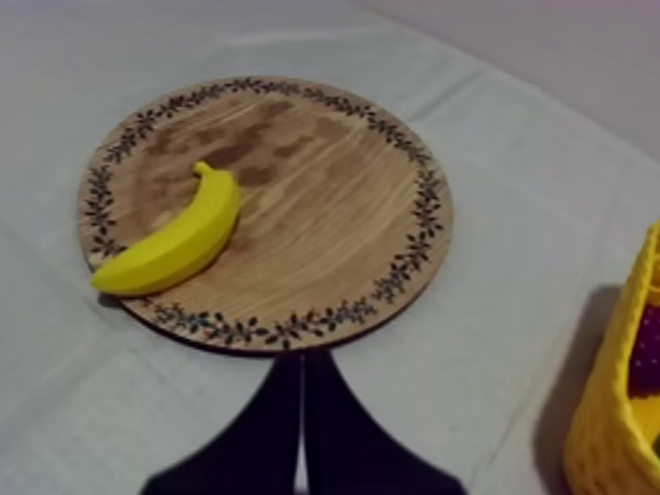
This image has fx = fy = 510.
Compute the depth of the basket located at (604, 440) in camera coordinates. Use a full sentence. Looking through the camera, the basket located at (604, 440) is about 23.6 centimeters away.
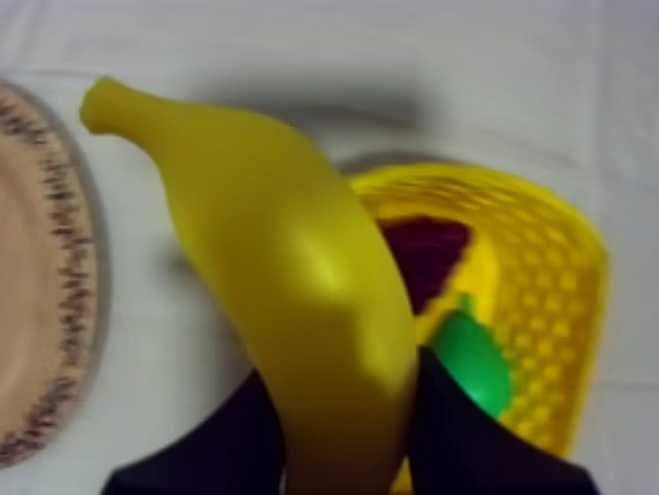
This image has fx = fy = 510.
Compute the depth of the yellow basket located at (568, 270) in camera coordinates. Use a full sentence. Looking through the camera, the yellow basket located at (568, 270) is about 29.1 centimeters away.
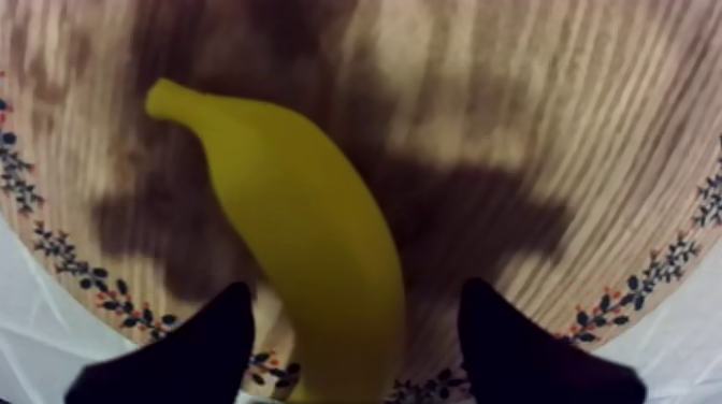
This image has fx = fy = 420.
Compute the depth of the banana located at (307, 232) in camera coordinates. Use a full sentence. Looking through the camera, the banana located at (307, 232) is about 9.5 centimeters away.
